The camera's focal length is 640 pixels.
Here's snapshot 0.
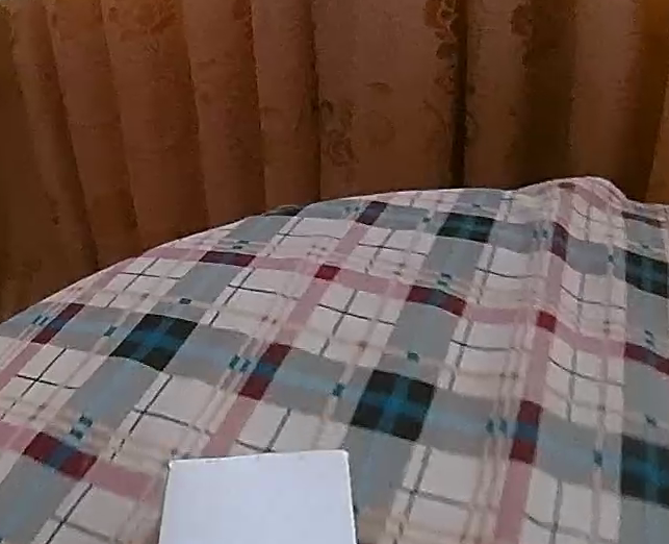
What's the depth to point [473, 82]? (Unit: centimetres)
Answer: 48.3 cm, roughly.
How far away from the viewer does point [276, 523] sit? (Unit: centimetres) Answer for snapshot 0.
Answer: Maybe 11.8 cm.
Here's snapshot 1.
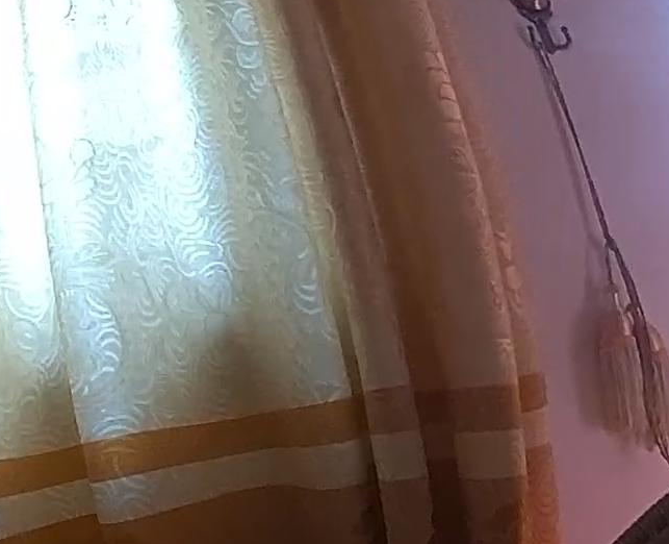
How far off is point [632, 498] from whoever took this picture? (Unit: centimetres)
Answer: It's about 61.6 cm away.
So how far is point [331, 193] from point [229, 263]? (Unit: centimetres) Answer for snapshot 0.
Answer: roughly 37.6 cm
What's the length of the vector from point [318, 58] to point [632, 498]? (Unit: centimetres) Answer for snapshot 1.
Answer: Around 53.5 cm, point to point.
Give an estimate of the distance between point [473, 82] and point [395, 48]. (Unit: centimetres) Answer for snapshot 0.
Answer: Just about 6.4 cm.
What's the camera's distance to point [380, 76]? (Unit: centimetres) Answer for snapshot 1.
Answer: 51.0 cm, roughly.
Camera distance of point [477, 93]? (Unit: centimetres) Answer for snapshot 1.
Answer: 69.7 cm.
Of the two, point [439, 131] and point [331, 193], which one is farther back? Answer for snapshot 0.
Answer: That would be point [331, 193].
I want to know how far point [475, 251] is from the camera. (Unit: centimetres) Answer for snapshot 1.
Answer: Looks like 46.4 cm.
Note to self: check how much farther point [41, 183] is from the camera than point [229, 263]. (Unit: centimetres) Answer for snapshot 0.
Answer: by 77.4 cm
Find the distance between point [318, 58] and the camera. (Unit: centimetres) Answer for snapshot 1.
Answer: Around 50.9 cm.
